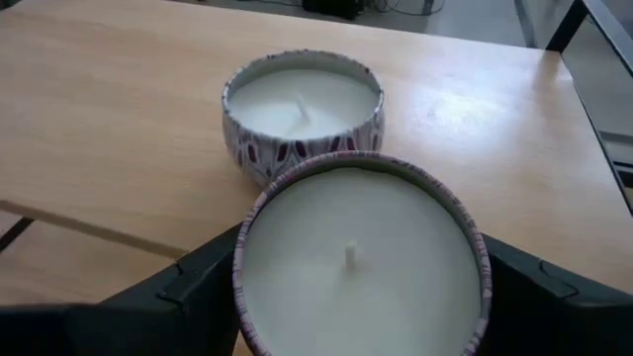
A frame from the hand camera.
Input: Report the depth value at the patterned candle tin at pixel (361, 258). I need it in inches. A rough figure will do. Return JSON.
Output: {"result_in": 3}
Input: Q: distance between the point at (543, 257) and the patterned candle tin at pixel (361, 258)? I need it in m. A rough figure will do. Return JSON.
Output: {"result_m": 0.08}
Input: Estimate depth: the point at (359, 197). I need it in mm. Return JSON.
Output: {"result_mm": 85}
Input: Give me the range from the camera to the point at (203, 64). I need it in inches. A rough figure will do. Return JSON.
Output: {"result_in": 8}
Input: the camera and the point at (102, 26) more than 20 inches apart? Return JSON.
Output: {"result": false}
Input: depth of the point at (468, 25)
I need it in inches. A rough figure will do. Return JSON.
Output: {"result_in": 85}
